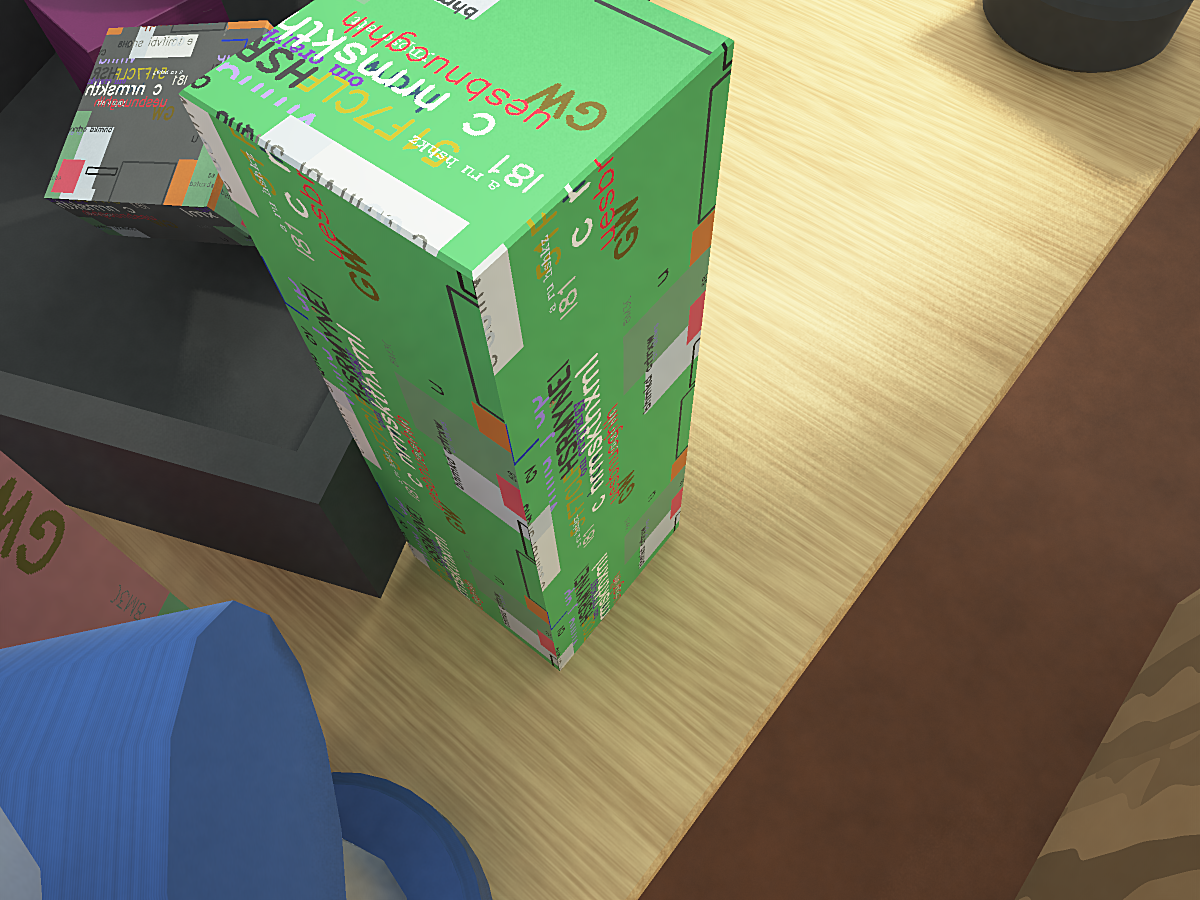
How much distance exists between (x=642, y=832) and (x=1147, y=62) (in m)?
0.440

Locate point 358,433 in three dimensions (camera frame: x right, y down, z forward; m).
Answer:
(-0.066, -0.005, 0.249)

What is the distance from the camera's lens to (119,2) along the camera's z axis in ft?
1.289

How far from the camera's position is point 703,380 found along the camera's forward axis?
0.365m

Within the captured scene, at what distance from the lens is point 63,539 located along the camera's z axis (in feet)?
0.612

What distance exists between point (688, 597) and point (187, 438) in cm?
17.1

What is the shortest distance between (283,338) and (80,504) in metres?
0.099

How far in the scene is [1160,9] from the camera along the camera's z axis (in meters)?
0.422

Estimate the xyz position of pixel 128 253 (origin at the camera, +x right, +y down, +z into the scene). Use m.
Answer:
(-0.209, -0.087, 0.403)

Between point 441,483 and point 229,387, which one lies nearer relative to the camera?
point 441,483

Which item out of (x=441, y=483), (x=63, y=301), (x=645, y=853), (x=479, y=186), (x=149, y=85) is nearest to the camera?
(x=479, y=186)

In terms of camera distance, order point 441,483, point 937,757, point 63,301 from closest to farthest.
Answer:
point 441,483 < point 63,301 < point 937,757

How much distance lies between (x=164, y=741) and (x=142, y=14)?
0.393m

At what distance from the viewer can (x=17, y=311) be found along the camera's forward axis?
15.30 inches

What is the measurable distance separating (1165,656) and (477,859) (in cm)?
83.1

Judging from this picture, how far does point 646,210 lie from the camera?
16.8 cm

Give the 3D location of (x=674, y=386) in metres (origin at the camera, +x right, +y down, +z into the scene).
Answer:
(0.020, -0.017, 0.239)

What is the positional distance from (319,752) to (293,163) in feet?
0.315

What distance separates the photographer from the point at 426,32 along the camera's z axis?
0.162 metres

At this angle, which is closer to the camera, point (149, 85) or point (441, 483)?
point (441, 483)

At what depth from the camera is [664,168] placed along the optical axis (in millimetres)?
164

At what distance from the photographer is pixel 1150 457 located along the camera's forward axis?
1.030 m
